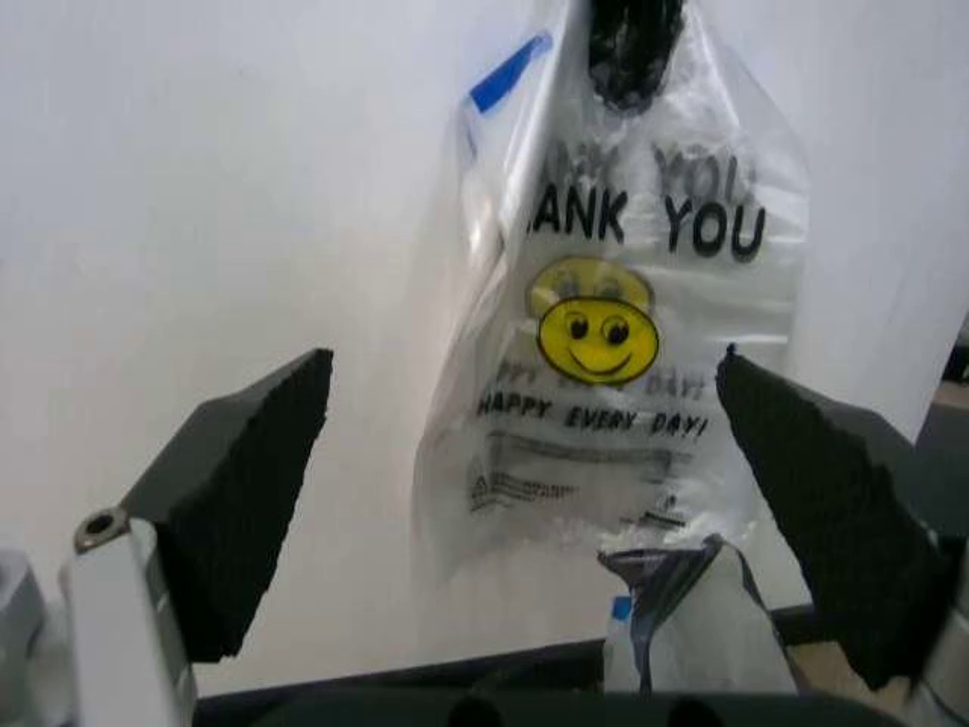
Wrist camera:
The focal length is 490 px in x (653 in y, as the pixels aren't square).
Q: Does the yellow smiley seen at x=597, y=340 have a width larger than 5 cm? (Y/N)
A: Y
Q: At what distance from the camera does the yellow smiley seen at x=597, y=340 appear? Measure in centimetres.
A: approx. 43.3 cm
